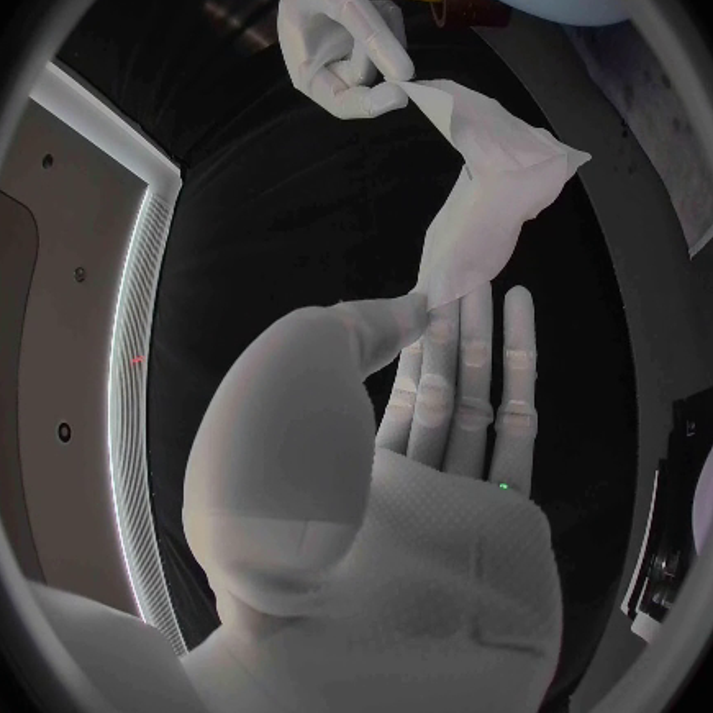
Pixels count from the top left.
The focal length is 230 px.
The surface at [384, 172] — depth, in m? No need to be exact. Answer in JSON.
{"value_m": 0.59}
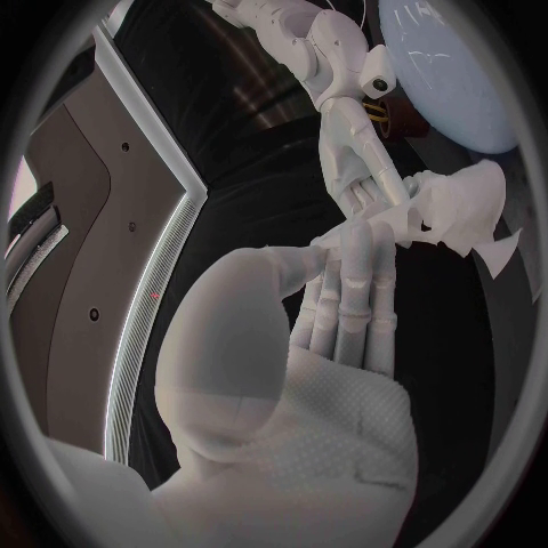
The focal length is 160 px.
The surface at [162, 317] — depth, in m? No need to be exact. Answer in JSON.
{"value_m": 0.99}
